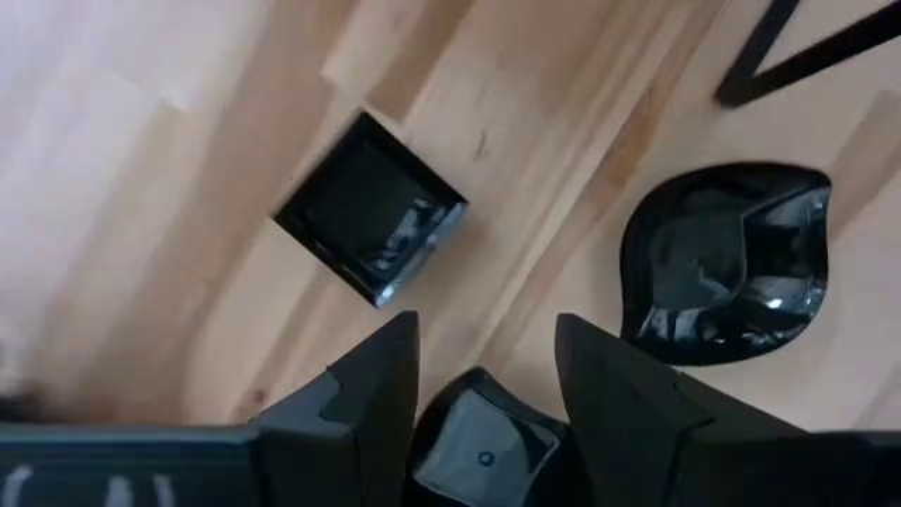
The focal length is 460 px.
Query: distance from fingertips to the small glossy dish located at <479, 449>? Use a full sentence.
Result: Right now, the small glossy dish located at <479, 449> is 107mm from the gripper tips.
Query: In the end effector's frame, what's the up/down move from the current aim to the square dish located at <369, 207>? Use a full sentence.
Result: For the arm to point straight at the square dish located at <369, 207>, its up/down shift in the gripper's own frame is 6mm up.
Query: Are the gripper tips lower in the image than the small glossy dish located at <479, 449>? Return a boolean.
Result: False.
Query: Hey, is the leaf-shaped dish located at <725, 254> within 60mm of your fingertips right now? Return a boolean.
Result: False
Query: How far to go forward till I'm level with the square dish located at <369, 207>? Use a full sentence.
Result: Ignoring sideways offset, the square dish located at <369, 207> is ahead of the fingertips along the gripper's axis by 105mm.
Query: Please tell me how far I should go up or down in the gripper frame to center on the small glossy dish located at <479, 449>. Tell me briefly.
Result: You'd move 89mm down.
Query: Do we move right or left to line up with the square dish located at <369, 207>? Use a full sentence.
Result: Relative to the gripper, the square dish located at <369, 207> is on the left.
